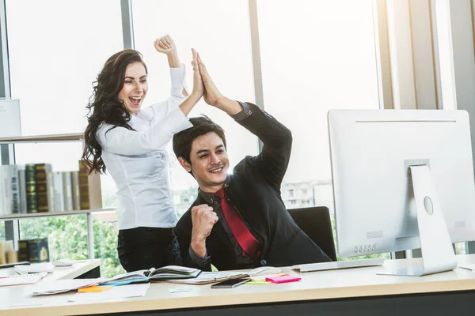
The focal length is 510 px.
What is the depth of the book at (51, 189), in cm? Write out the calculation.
Edge pixels: (50, 171), (53, 211)
True size ≈ 25.9 cm
Size in pixels = √((53 - 50)² + (211 - 171)²) = 40 px
Depth = focal length · true size / size in pixels = 510 · 25.9 / 40 = 330.2 cm
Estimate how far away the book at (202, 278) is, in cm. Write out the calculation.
Edge pixels: (166, 282), (248, 273)
True size ≈ 27.1 cm
Size in pixels = √((248 - 166)² + (282 - 273)²) = 82 px
Depth = focal length · true size / size in pixels = 510 · 27.1 / 82 = 168.5 cm
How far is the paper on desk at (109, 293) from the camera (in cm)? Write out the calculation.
Edge pixels: (68, 299), (148, 289)
True size ≈ 23.4 cm
Size in pixels = √((148 - 68)² + (299 - 289)²) = 81 px
Depth = focal length · true size / size in pixels = 510 · 23.4 / 81 = 147.3 cm
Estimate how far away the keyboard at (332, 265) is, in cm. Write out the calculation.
Edge pixels: (292, 269), (384, 261)
True size ≈ 32.1 cm
Size in pixels = √((384 - 292)² + (269 - 261)²) = 92 px
Depth = focal length · true size / size in pixels = 510 · 32.1 / 92 = 177.9 cm
